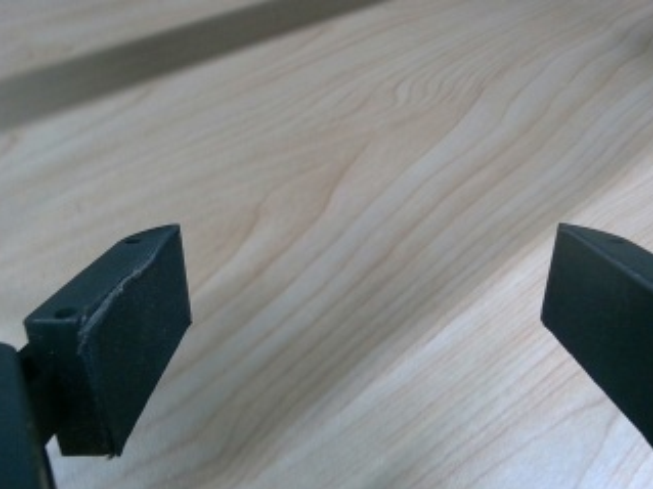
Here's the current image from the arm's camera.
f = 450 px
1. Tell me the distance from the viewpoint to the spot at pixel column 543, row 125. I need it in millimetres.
228 mm.
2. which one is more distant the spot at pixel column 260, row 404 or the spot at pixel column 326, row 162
The spot at pixel column 326, row 162.
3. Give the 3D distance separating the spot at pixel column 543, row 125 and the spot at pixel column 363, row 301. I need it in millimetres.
143 mm.
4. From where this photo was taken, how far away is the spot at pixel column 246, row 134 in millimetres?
216 mm.
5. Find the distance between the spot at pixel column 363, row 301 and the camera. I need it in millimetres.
165 mm.
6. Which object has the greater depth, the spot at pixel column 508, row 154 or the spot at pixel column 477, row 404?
The spot at pixel column 508, row 154.
